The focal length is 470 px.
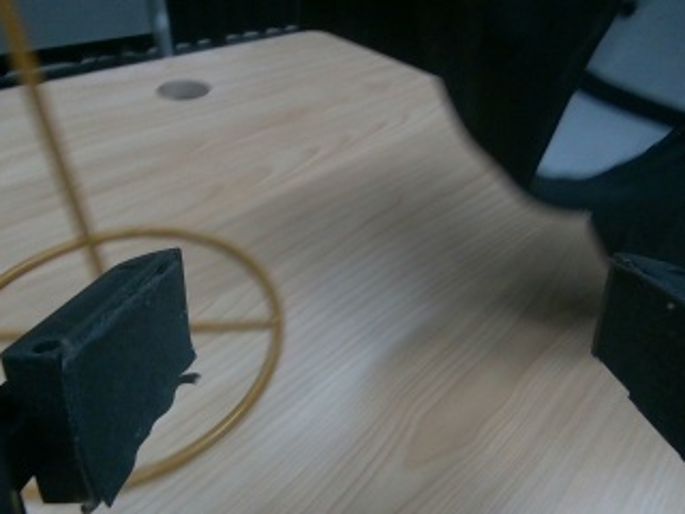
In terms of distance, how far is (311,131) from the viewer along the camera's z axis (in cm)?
41.3

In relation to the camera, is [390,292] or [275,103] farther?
[275,103]

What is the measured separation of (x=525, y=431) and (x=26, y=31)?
1777mm

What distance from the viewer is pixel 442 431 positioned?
0.21 metres

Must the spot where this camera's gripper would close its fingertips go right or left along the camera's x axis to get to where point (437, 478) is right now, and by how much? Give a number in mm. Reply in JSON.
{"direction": "right", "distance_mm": 28}

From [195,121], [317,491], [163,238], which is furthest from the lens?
[195,121]

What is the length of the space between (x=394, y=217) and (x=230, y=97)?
9.17 inches

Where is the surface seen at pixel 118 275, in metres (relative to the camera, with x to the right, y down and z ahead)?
(-0.039, 0.003, 0.082)

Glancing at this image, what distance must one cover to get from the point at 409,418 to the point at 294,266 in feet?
0.37

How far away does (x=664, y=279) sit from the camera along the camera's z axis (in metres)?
0.08

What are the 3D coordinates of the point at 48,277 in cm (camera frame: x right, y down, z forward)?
(-16.3, 1.1, 25.7)

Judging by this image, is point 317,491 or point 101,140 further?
point 101,140

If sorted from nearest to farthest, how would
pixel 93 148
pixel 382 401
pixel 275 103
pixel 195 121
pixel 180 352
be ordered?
pixel 180 352, pixel 382 401, pixel 93 148, pixel 195 121, pixel 275 103

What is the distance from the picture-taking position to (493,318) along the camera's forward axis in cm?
26.0

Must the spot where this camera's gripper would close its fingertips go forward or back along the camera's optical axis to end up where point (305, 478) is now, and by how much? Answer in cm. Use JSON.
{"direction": "forward", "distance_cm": 7.3}

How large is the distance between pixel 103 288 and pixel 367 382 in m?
0.16

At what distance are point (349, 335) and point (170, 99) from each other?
0.32 meters

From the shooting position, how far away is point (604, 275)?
0.30 meters

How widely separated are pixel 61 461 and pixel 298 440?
5.72 inches

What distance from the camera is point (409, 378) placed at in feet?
0.74

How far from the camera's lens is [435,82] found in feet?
1.73

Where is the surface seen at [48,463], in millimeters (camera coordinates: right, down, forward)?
(-40, 28, 64)

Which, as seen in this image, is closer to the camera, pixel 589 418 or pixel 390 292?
pixel 589 418

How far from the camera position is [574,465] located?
19.8cm

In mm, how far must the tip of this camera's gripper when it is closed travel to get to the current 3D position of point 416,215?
222

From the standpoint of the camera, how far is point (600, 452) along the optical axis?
0.20 m

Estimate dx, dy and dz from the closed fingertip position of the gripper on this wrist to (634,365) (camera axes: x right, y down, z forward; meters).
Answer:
(0.042, 0.012, -0.030)
